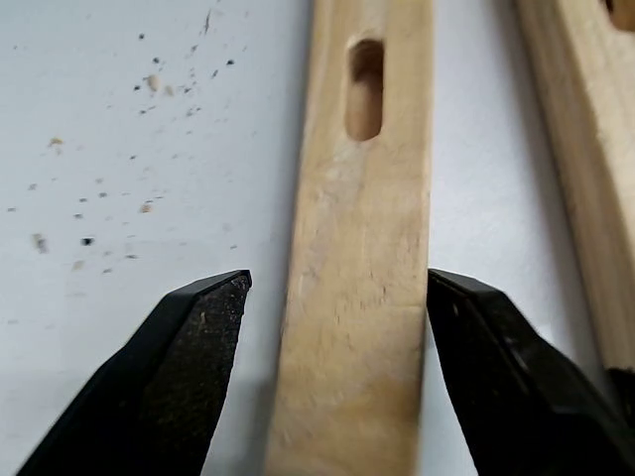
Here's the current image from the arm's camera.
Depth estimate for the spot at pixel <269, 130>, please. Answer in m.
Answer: About 0.122 metres.
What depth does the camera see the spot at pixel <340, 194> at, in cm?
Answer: I'd say 8.8 centimetres.
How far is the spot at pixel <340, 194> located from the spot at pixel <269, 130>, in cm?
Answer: It's about 5.5 centimetres.
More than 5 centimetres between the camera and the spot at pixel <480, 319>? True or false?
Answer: True
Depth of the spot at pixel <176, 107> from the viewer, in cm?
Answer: Looks like 12.7 centimetres.
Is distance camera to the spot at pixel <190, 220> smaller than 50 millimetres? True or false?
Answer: False
